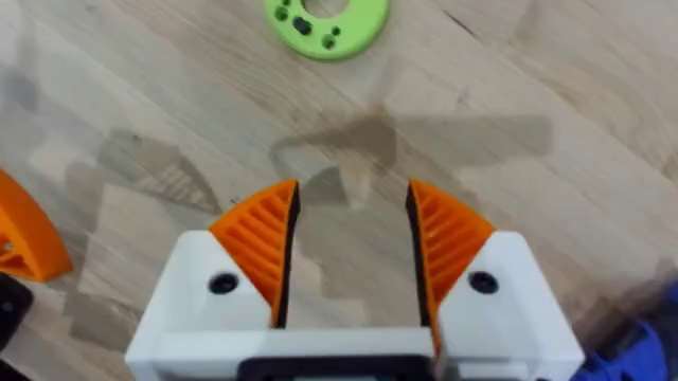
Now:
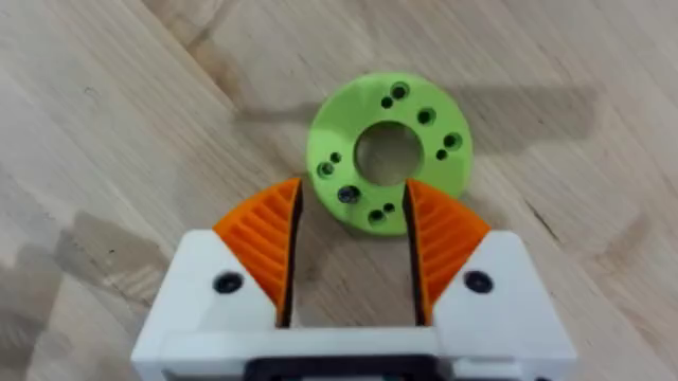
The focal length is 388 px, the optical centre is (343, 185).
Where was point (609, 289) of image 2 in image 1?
[526, 65]
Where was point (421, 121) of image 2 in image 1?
out of view
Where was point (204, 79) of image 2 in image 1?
out of view
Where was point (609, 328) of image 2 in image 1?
[535, 97]
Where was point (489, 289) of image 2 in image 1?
on the gripper
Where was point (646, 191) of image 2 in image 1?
out of view
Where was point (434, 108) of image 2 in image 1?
out of view
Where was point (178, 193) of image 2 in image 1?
[175, 74]
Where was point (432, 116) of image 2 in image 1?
out of view
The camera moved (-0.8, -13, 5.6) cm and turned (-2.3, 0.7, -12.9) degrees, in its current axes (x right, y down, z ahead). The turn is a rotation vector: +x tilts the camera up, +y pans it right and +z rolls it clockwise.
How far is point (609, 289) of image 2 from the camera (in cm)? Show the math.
Match in image 1: (526, 65)
Lens distortion: small
With the camera's turn undone = (526, 65) rotated by (2.3, -0.7, 12.9) degrees = (546, 92)
Disparity in y = 92 - 289 = -197 px
Pixels from centre = 92 - 185 = -93 px
Depth = (focal length * move down - pixels from centre * move ahead) / disparity = (388 * (-13) - (-93) * 5.6) / (-197) = (-5044 - (-520.8)) / (-197) = -4523.2 / (-197) = 23.0 cm
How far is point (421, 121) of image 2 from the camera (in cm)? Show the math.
Match in image 1: out of view, so can't triangulate
Depth by eye: about 20.6 cm
